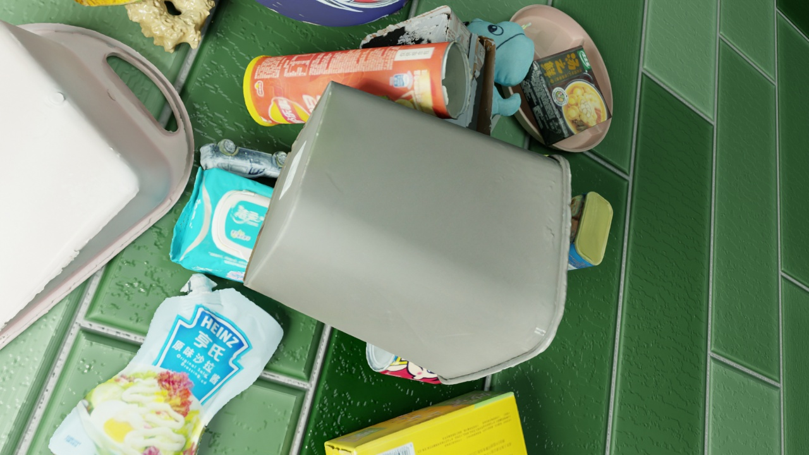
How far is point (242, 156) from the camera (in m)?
0.559
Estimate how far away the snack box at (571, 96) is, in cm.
81.7
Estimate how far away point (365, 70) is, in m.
0.522
